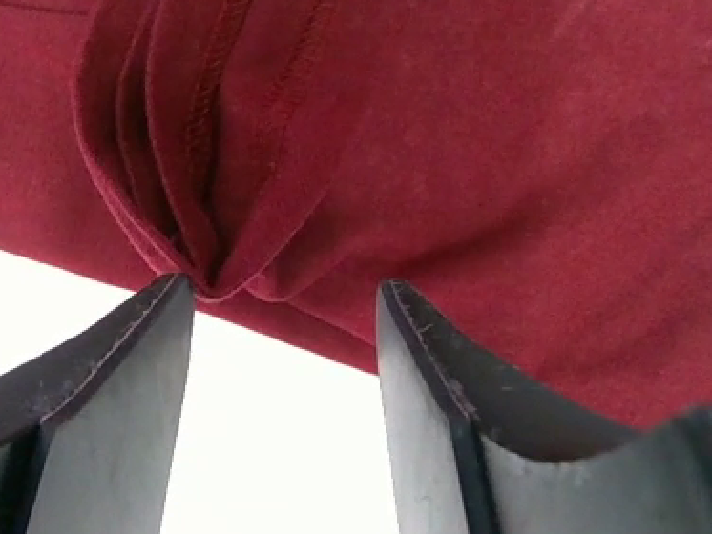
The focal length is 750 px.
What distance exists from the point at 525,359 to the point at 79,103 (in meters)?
0.132

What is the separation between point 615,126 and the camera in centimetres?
18.4

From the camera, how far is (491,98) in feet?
0.585

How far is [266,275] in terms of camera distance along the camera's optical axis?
191 millimetres

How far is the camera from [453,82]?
0.176m

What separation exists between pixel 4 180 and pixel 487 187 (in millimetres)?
124

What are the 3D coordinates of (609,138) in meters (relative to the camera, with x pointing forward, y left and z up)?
(0.185, -0.062, 0.032)

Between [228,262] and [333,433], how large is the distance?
74 mm

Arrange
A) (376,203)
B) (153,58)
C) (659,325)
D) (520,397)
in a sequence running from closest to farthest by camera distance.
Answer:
(520,397) → (153,58) → (376,203) → (659,325)

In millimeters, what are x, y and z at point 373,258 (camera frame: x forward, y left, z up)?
(193, -4, 2)

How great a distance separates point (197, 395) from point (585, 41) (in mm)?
142

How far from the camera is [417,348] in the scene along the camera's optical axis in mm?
106

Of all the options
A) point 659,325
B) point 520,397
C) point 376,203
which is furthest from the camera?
point 659,325

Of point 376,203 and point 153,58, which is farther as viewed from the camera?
point 376,203

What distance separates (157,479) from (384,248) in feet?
0.286

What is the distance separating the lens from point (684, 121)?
185 millimetres

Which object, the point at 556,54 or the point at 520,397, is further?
the point at 556,54

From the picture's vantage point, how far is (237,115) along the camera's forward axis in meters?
0.168

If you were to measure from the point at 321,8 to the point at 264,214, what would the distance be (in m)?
0.049

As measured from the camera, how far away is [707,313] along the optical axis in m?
0.204

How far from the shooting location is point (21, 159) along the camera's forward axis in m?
0.185

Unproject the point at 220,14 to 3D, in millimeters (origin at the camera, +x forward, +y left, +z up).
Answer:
(159, 30, 56)
